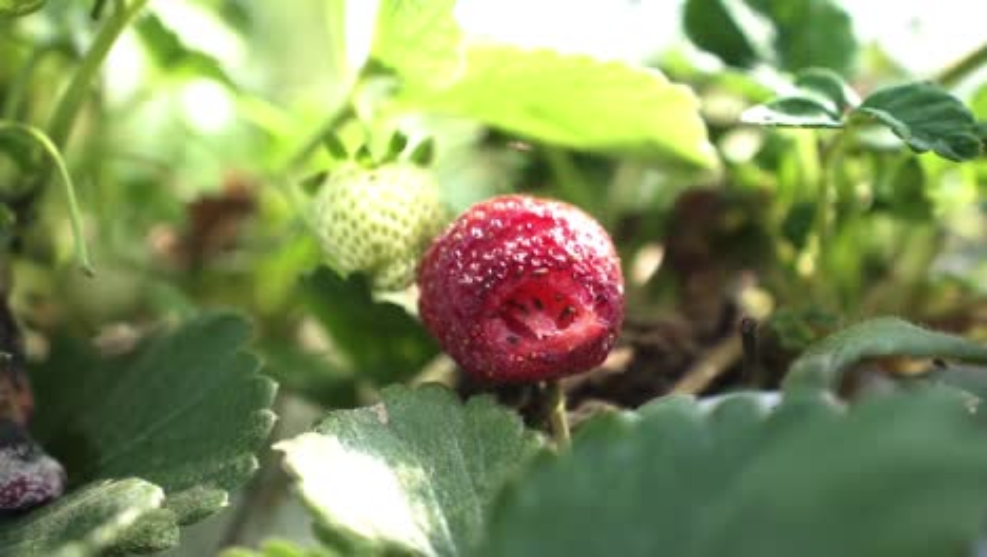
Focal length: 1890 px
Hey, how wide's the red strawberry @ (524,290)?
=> 0.9 inches
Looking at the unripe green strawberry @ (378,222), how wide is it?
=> 0.7 inches
